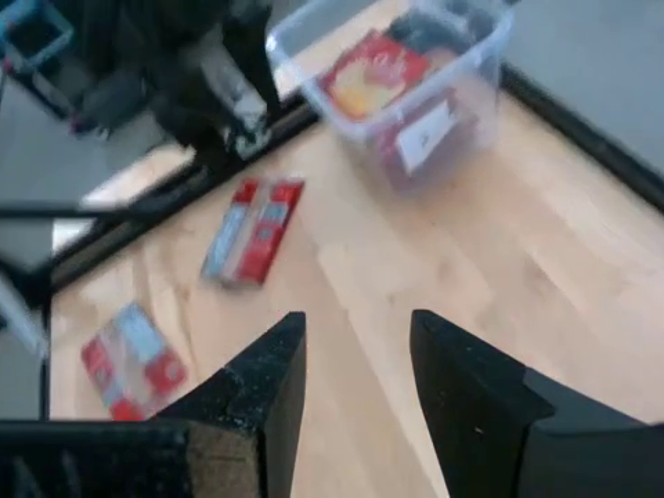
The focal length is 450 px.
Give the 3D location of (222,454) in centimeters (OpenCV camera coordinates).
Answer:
(-1.0, 1.9, 4.1)

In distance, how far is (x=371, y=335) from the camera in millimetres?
461

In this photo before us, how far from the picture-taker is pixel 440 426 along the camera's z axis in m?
0.09

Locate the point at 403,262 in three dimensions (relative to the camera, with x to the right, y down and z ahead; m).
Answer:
(0.077, 0.014, 0.490)

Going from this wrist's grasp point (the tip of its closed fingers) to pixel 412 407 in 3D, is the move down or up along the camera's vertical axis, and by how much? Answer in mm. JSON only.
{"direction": "down", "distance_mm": 125}

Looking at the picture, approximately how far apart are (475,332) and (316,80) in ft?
1.13

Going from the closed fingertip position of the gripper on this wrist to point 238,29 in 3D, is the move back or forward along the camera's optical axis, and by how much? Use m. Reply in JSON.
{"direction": "forward", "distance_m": 0.204}

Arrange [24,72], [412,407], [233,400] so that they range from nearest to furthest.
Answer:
1. [233,400]
2. [412,407]
3. [24,72]

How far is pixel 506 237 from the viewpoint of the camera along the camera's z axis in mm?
460

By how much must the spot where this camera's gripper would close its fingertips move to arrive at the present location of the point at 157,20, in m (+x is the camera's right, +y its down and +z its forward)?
(-0.121, -0.169, 0.178)

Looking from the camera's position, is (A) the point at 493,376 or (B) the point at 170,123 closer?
(A) the point at 493,376

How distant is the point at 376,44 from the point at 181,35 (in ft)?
0.95

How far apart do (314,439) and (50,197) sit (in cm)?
260.9

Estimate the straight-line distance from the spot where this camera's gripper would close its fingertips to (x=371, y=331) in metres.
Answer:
0.36

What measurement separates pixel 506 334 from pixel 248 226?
343mm

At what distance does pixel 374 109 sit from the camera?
18.97 inches

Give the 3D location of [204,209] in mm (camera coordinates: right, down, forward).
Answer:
(-191, -59, 661)

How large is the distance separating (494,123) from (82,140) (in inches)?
109.67

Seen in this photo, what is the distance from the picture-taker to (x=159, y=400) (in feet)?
1.66

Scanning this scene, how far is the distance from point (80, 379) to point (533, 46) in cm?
185.2

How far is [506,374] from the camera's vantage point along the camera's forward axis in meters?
0.07

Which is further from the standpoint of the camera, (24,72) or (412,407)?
(24,72)

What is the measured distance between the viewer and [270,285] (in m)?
0.54

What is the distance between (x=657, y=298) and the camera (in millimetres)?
382

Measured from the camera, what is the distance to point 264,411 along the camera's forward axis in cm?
6.0

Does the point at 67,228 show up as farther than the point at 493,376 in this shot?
Yes

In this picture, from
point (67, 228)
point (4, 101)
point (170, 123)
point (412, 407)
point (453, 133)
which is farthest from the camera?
point (4, 101)
